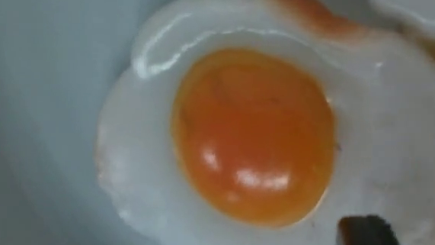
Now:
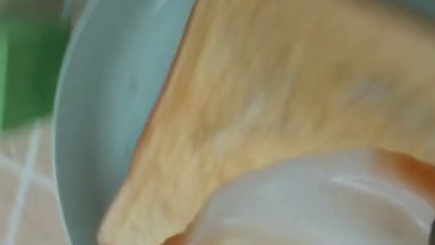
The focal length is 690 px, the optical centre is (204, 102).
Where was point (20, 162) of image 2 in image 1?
out of view
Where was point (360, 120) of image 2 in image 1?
out of view
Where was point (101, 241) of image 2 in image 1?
out of view
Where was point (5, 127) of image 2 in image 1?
out of view
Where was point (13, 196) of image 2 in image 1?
out of view
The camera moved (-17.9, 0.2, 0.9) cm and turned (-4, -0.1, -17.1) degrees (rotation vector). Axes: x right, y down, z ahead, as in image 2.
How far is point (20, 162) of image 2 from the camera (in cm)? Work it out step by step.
Match in image 1: out of view, so can't triangulate
Depth by eye ~ 27.2 cm
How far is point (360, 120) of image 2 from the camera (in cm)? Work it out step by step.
Match in image 1: out of view, so can't triangulate
Depth by eye ~ 19.3 cm
